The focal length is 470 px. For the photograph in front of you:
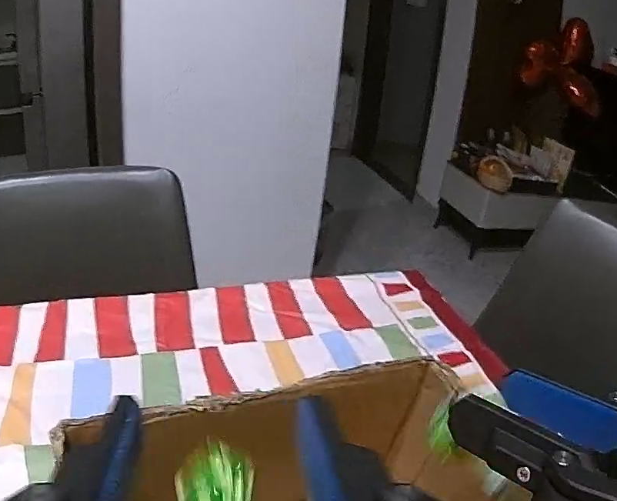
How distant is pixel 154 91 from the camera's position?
3.706 ft

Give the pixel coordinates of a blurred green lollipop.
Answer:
(222, 496)

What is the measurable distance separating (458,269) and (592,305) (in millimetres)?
1602

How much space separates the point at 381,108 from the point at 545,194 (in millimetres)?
1415

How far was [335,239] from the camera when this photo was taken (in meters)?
2.348

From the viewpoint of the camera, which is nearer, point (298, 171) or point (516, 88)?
point (298, 171)

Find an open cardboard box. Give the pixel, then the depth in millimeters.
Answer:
[380,404], 292 millimeters

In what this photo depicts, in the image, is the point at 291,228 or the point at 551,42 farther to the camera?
the point at 551,42

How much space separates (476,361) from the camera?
1.743 ft

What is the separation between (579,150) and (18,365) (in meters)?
2.892

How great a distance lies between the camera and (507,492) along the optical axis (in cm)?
23.0

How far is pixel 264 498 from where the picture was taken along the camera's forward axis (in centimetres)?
30.2

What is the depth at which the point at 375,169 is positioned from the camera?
11.185 ft

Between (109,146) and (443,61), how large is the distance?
6.634ft

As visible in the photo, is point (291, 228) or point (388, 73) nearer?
point (291, 228)

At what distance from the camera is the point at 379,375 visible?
27.8cm

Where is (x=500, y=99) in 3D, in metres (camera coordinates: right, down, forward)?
(1.086, -0.833, 2.386)

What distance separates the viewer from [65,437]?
19.6 cm

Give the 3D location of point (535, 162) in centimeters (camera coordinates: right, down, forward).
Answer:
(131.2, -51.0, 246.5)
